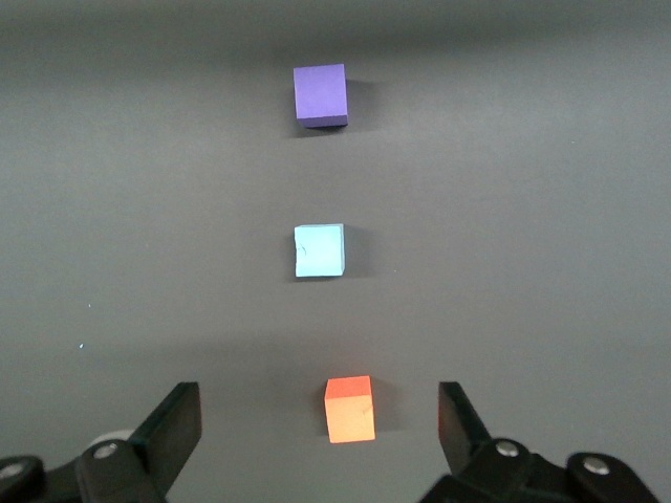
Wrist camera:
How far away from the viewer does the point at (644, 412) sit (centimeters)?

The camera is 56.9cm from the point at (644, 412).

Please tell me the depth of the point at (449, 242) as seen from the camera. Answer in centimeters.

55.4cm.

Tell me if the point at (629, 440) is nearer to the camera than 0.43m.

no

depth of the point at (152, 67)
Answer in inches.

It's about 21.5in away.

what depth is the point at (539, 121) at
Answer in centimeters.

I'd say 52.7cm.

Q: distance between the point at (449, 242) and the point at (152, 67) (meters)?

Around 0.468m, point to point.

